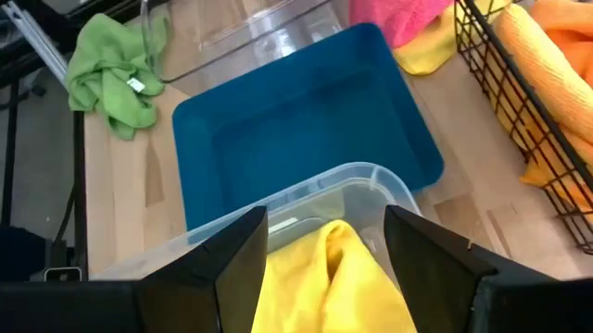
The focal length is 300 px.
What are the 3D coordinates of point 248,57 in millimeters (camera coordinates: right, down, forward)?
(-77, -160, 435)

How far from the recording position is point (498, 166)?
0.305m

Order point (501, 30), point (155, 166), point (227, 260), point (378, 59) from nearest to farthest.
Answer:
point (227, 260) < point (501, 30) < point (378, 59) < point (155, 166)

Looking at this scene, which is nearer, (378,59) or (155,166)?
(378,59)

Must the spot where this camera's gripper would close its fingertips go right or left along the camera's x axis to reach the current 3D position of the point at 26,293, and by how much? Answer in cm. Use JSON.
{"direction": "left", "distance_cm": 4.3}

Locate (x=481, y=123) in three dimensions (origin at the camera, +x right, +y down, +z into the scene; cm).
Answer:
(19.2, -4.8, 32.1)

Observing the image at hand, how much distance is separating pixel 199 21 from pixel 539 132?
0.480m

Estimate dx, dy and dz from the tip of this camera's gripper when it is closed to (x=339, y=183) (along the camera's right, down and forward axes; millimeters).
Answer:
(14, -8, 90)

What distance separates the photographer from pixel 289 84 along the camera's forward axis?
1.227ft

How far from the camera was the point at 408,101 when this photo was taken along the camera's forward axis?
294 millimetres

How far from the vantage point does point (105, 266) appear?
1.335ft

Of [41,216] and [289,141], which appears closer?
[289,141]

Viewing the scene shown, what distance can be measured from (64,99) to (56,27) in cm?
175.3

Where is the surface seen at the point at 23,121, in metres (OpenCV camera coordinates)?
(-1.821, -0.303, 1.951)

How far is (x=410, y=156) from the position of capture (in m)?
0.328

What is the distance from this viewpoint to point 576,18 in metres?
0.248

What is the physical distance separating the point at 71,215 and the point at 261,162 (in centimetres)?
31.6

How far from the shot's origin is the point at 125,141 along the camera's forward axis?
1.503ft

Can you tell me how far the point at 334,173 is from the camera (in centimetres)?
19.6

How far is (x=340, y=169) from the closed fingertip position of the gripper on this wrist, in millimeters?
88

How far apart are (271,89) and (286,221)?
20.3 centimetres

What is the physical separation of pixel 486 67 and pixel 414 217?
0.796ft

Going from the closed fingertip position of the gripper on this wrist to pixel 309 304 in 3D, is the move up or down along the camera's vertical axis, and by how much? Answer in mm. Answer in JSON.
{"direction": "down", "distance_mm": 94}

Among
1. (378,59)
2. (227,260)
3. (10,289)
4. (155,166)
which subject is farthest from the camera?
(155,166)

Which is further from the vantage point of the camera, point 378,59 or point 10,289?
point 378,59

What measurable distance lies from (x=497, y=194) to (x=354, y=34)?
22.2 centimetres

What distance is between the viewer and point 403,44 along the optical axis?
0.359 m
